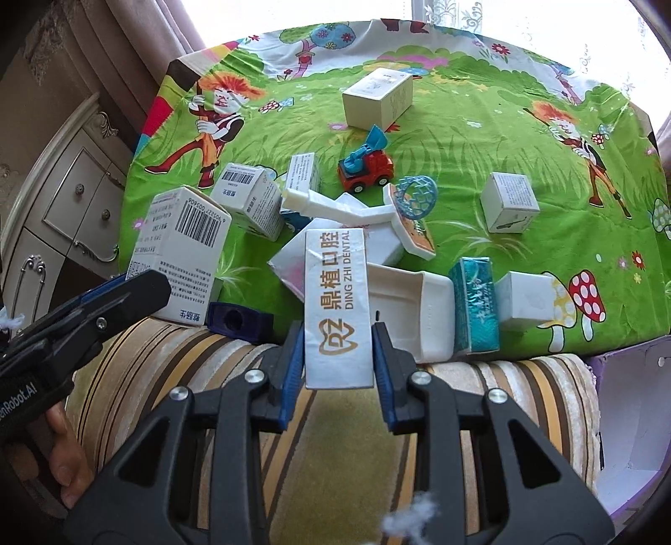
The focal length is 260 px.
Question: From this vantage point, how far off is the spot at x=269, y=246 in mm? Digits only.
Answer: 240

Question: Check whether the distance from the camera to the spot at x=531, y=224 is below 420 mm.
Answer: yes

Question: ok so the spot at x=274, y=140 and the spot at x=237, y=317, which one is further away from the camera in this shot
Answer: spot at x=274, y=140

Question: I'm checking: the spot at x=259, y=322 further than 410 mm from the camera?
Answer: no

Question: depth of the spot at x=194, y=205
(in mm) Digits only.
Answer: 117

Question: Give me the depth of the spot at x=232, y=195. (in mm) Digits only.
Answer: 182

